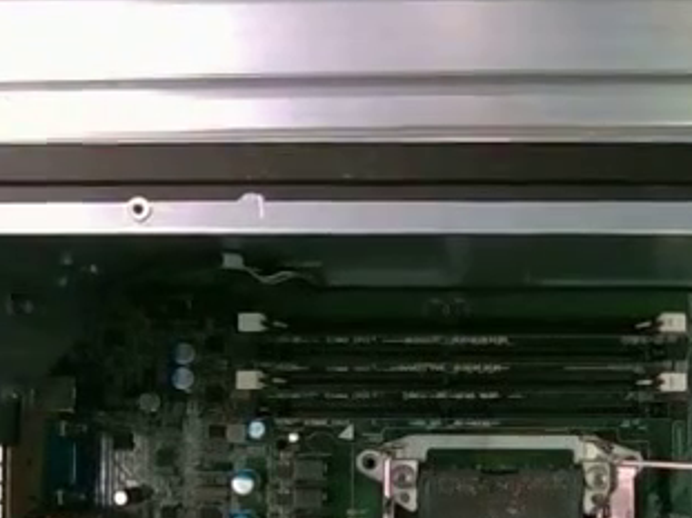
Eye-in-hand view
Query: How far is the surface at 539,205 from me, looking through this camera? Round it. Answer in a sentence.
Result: The range from the camera to the surface at 539,205 is 17 centimetres.
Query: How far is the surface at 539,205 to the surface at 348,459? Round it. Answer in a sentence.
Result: Measured in 3D, the distance from the surface at 539,205 to the surface at 348,459 is 17 centimetres.
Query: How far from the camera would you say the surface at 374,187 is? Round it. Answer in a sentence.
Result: Relative to the camera, the surface at 374,187 sits at a depth of 18 centimetres.
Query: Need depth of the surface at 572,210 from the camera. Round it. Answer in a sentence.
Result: From the lens, the surface at 572,210 is about 17 centimetres away.
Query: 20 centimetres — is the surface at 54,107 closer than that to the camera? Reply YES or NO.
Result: NO
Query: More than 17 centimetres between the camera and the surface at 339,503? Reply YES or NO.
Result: YES
